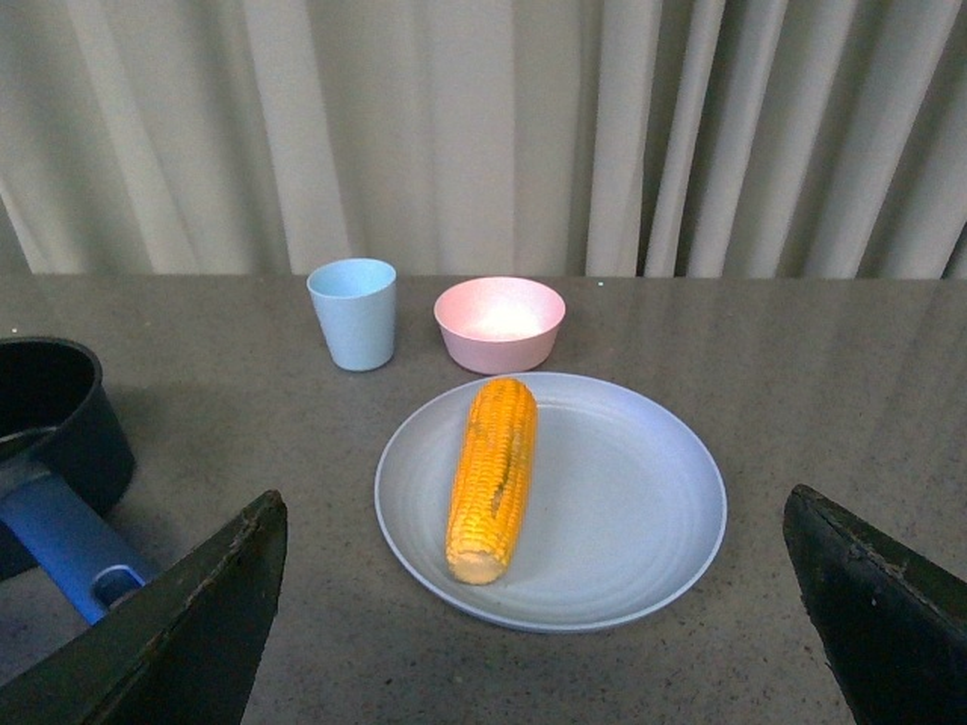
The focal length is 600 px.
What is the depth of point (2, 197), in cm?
68.7
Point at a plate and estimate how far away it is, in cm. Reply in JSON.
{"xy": [623, 529], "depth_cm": 38.8}
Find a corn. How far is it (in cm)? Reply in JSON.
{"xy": [491, 479], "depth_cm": 36.5}
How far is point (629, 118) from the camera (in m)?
0.60
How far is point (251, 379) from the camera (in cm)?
54.9
